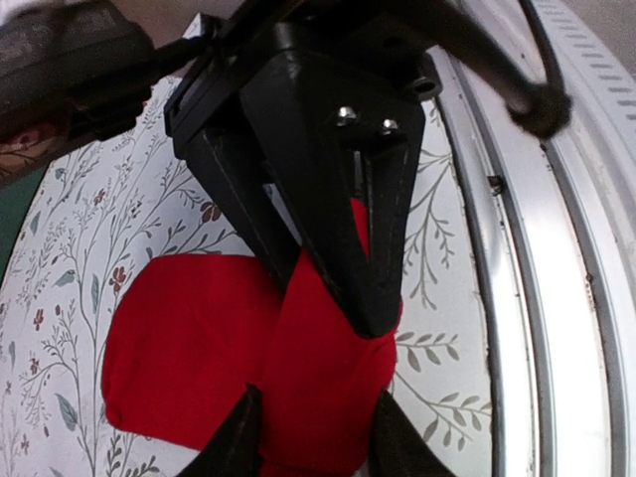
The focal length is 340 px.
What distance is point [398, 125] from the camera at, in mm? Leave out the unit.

103

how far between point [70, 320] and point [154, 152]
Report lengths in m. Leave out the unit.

0.130

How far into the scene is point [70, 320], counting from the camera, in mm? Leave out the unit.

172

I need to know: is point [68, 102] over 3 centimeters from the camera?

yes

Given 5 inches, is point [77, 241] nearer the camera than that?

no

